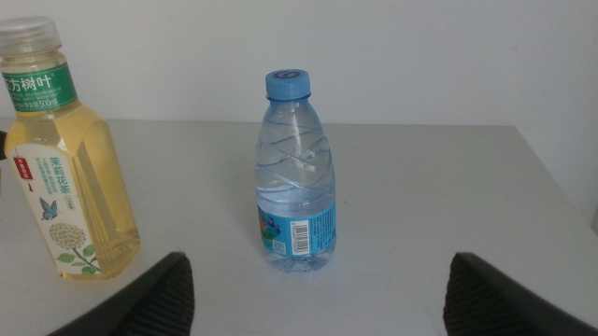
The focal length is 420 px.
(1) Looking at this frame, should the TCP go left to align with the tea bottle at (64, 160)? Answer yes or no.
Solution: Yes
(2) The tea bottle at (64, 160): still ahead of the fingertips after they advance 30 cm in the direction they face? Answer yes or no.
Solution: No
